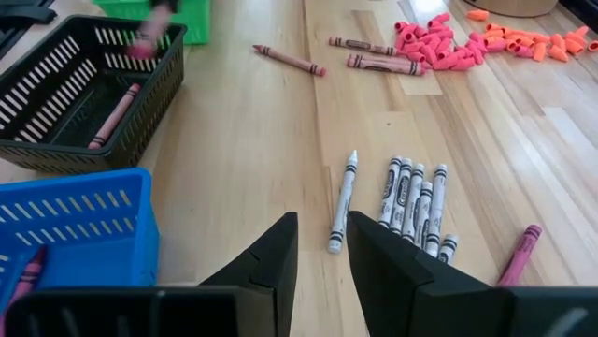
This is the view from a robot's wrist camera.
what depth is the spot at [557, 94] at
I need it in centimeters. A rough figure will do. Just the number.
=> 32
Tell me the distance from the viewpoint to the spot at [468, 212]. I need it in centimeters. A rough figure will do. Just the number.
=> 23
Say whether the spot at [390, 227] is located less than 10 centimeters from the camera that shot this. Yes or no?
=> No
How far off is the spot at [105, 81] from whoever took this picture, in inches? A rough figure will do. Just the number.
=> 12
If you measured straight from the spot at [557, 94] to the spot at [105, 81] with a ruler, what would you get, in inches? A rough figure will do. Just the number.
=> 19
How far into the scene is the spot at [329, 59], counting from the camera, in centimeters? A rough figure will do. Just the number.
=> 34
